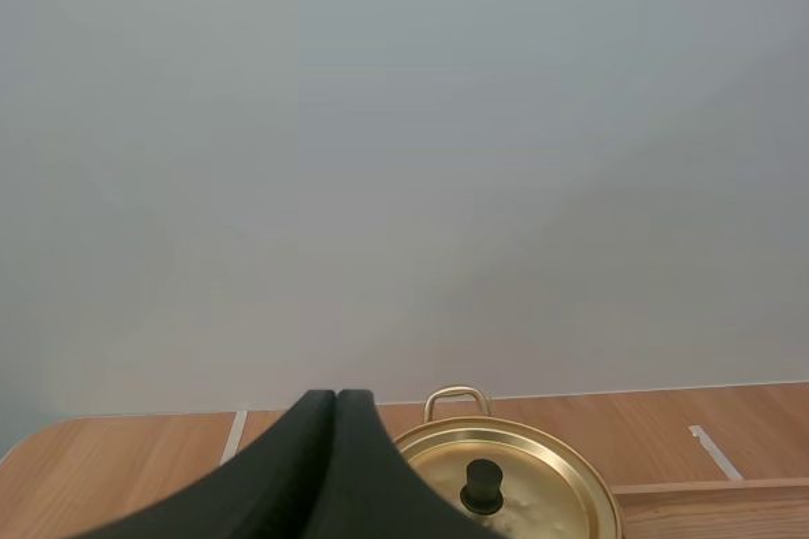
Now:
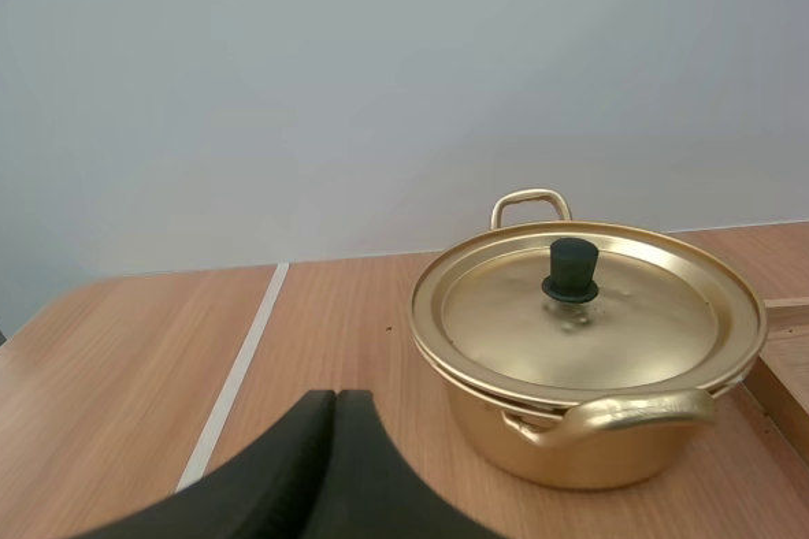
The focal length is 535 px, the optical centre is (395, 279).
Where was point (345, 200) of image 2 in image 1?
[302, 362]
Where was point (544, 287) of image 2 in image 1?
[461, 497]
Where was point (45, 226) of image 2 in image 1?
[18, 372]
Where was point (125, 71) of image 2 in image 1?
[113, 253]
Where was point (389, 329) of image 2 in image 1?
hidden
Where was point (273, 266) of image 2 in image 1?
[232, 413]
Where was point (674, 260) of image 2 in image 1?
[564, 465]
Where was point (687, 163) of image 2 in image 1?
[587, 344]
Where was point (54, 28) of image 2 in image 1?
[53, 217]
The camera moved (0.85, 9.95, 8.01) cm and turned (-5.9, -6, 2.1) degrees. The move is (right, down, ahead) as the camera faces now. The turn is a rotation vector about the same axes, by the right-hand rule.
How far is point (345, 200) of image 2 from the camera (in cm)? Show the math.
Match in image 1: (302, 362)
Lens distortion: small
With the camera's turn undone = (302, 362) rotated by (5.9, 6, -2.1) degrees = (362, 308)
Shift in y = 308 − 200 = 108 px
Pixels from centre = 308 − 279 = 29 px
Depth = (focal length × move down − pixels from centre × move ahead) ÷ shift = (535 × 9.95 − 29 × 8.01) ÷ 108 = (5323.25 − 232.29) ÷ 108 = 5090.96 ÷ 108 = 47.1 cm
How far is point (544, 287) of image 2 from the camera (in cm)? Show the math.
Match in image 1: (461, 497)
Lens distortion: small
With the camera's turn undone = (461, 497) rotated by (5.9, 6, -2.1) degrees = (522, 435)
Shift in y = 435 − 287 = 148 px
Pixels from centre = 435 − 279 = 156 px
Depth = (focal length × move down − pixels from centre × move ahead) ÷ shift = (535 × 9.95 − 156 × 8.01) ÷ 148 = (5323.25 − 1249.56) ÷ 148 = 4073.69 ÷ 148 = 27.5 cm
